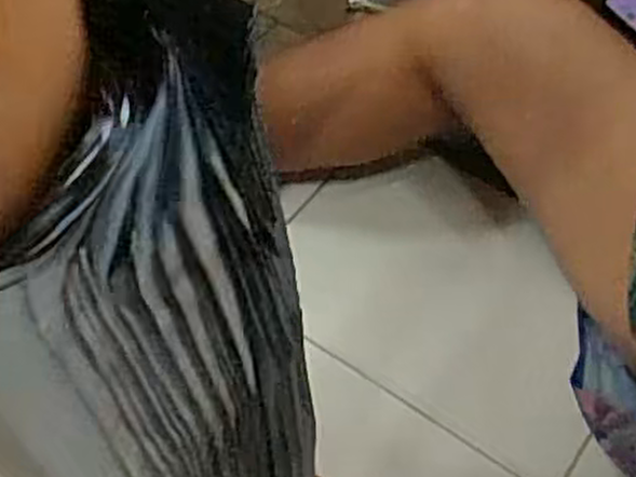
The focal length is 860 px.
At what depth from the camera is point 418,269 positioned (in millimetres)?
716

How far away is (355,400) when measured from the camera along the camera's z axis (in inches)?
26.09

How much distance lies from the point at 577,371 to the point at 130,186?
1.710 ft

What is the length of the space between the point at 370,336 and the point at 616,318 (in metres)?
0.191

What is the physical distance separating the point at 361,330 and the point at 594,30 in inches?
11.45

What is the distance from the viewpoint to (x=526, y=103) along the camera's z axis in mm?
647

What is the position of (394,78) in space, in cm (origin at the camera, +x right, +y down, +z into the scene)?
(5.8, -12.1, 65.2)

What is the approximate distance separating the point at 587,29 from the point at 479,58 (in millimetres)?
81

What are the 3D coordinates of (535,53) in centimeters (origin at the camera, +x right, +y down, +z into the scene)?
(16.1, -13.8, 63.3)

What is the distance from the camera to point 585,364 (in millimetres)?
643

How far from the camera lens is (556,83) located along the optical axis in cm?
63.7

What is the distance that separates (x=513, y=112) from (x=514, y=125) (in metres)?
0.010

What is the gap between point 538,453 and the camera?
2.057 ft

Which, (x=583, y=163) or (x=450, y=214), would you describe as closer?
(x=583, y=163)

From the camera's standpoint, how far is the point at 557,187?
2.162 ft

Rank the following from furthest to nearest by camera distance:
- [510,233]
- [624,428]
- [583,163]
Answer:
[510,233] > [583,163] > [624,428]

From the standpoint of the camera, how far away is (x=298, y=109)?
0.664 m

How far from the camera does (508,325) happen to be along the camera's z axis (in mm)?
684

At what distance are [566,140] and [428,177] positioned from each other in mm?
147

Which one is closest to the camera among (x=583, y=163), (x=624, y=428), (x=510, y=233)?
(x=624, y=428)

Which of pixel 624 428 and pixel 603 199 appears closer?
pixel 624 428

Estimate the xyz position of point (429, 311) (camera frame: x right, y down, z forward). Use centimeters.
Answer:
(9.0, 5.9, 69.7)
